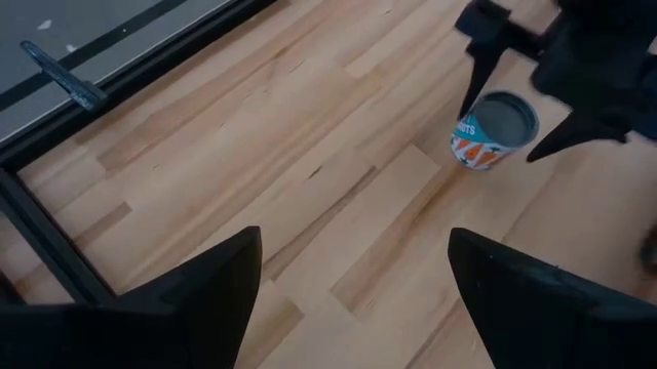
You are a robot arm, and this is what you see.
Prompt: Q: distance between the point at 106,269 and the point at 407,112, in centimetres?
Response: 34.6

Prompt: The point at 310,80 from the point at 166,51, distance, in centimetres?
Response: 16.4

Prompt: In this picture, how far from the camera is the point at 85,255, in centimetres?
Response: 30.5

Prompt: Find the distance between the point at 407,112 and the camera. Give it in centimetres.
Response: 38.4

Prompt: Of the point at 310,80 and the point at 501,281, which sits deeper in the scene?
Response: point at 310,80

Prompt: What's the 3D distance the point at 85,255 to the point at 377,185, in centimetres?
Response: 28.7

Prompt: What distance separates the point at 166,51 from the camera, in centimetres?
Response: 37.0

